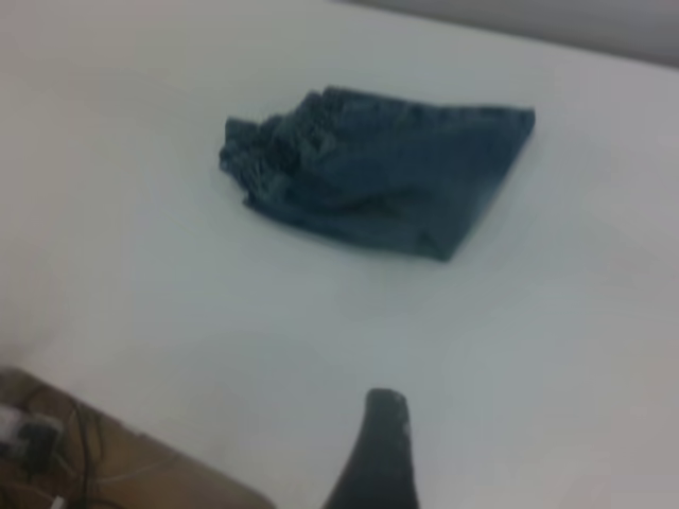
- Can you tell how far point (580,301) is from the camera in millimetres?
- 600 mm
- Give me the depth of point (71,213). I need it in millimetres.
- 798 mm
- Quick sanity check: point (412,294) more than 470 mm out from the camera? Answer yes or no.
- yes
